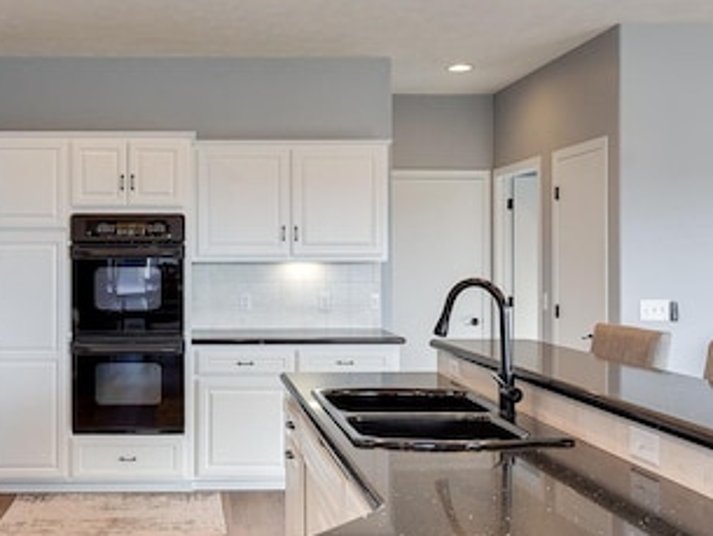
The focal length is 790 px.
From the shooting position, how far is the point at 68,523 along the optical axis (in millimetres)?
3841

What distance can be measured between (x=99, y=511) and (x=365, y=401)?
2.16 metres

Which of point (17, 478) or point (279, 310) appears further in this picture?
point (279, 310)

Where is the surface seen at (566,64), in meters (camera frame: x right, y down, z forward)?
(1.30, -1.30, 5.34)

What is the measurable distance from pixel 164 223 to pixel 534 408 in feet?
8.43

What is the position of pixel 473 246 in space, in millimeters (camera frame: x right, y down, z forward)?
(894, -172, 6590)

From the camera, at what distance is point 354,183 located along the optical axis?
15.8ft

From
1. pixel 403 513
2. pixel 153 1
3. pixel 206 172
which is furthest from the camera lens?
pixel 206 172

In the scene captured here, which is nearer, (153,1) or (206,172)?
(153,1)

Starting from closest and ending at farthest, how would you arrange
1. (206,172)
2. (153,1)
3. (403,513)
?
1. (403,513)
2. (153,1)
3. (206,172)

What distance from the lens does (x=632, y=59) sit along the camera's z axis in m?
4.70

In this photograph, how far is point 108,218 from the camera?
14.0 feet

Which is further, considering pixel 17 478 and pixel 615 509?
pixel 17 478

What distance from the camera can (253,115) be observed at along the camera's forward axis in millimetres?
4992

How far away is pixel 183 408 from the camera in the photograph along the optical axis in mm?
4378

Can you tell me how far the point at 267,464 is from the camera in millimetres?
4511

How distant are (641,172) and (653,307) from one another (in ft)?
2.47

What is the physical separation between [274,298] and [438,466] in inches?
133

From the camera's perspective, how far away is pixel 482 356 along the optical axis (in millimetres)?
2751

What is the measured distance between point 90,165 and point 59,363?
3.76ft

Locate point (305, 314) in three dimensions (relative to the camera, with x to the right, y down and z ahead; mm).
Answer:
(-346, 299, 5080)

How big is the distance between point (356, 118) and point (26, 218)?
218cm

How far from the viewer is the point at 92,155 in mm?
4275
